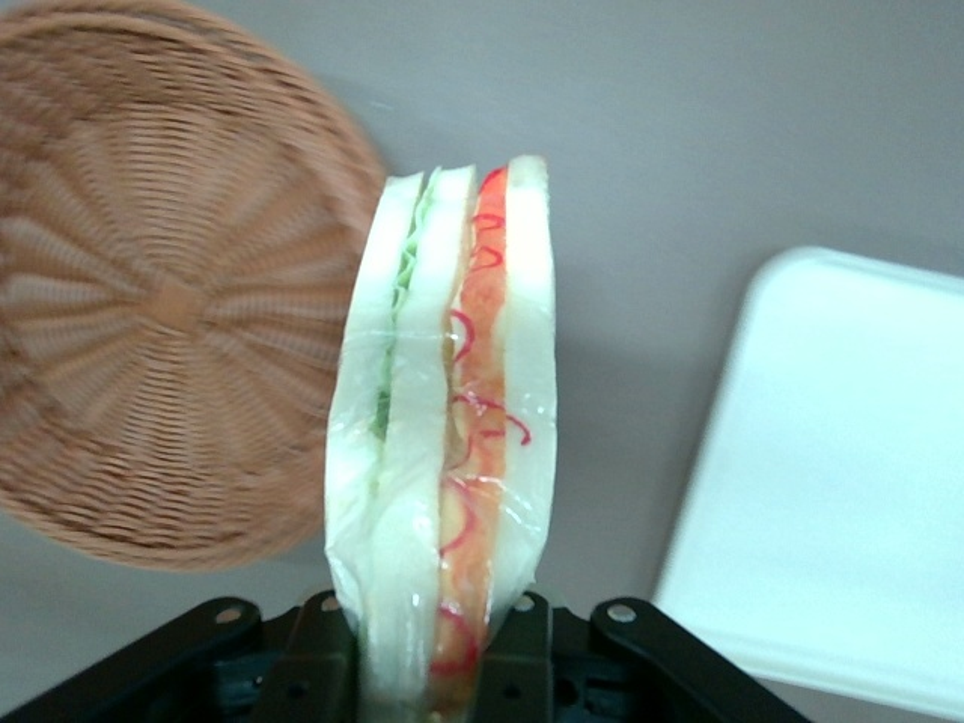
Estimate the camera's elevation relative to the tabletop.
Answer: approximately 340 mm
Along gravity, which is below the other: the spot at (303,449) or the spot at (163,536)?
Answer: the spot at (303,449)
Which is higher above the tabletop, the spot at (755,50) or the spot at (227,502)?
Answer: the spot at (227,502)
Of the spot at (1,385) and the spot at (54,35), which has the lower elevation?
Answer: the spot at (1,385)
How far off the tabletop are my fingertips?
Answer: approximately 193 mm
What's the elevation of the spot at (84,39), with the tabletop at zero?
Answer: approximately 46 mm
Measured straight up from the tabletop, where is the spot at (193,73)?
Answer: approximately 35 mm
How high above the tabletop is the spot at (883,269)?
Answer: approximately 0 mm
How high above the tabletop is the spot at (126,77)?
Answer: approximately 27 mm
